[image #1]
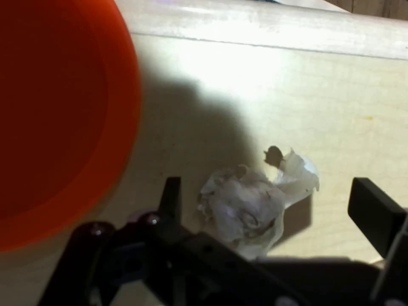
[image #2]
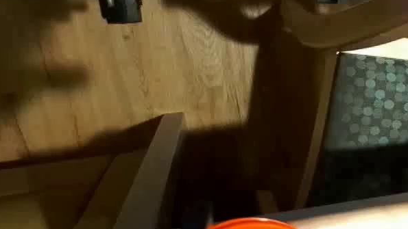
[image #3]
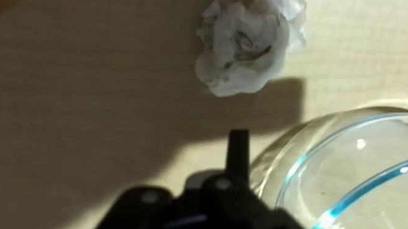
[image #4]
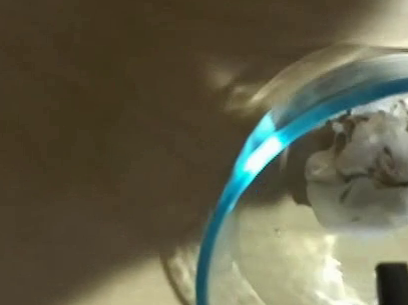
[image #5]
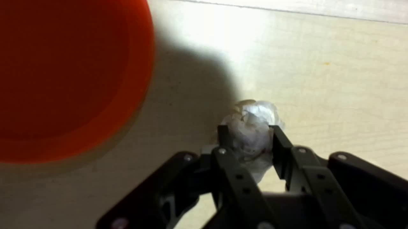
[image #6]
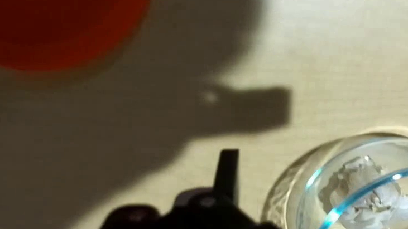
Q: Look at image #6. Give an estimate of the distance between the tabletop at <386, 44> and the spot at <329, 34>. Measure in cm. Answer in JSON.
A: {"value_cm": 4.3}
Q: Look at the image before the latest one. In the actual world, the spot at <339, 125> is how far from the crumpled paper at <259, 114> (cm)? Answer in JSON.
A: {"value_cm": 9.9}
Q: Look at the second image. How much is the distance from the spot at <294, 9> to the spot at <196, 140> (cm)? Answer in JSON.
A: {"value_cm": 40.5}
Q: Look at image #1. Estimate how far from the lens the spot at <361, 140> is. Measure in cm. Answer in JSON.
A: {"value_cm": 19.4}
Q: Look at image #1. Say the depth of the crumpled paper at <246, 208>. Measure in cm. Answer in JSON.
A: {"value_cm": 15.9}
